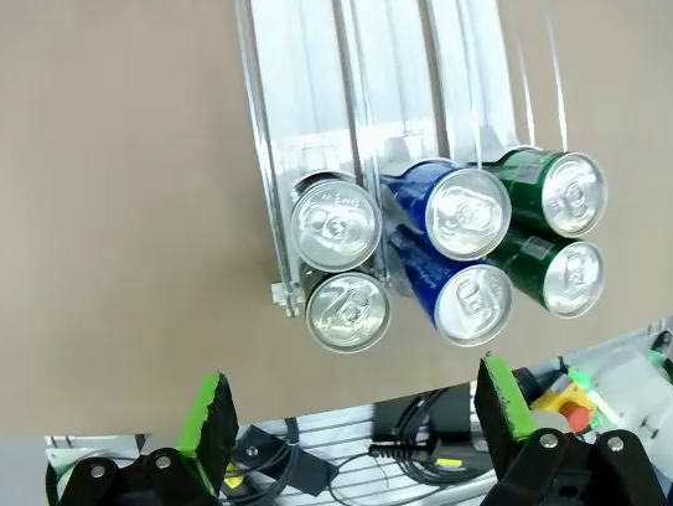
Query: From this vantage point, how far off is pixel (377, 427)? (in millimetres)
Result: About 598 millimetres.
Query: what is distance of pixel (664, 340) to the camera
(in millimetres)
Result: About 627 millimetres.
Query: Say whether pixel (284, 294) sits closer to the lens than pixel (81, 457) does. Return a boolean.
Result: True
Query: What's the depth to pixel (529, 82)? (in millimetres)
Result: About 368 millimetres.
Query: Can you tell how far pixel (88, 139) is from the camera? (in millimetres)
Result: About 336 millimetres.
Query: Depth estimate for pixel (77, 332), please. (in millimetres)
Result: About 376 millimetres.
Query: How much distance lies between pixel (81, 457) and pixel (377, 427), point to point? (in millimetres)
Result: About 451 millimetres.
